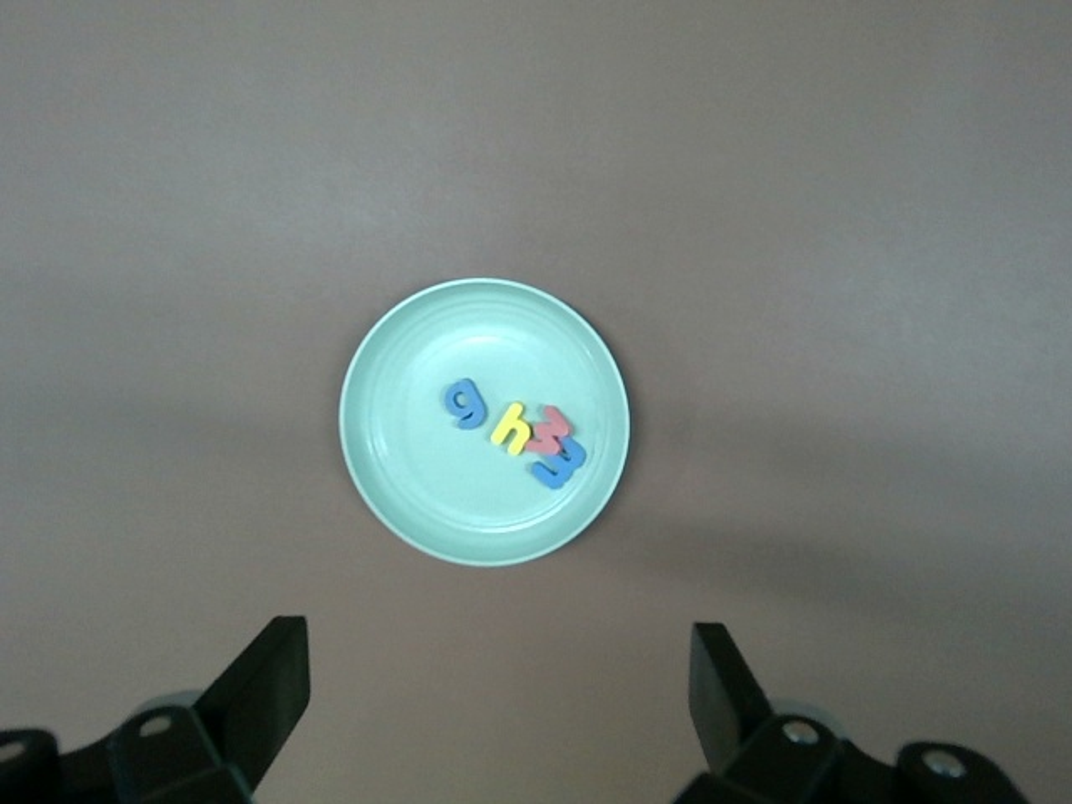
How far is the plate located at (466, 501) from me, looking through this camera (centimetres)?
47.7
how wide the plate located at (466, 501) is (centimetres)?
19.9
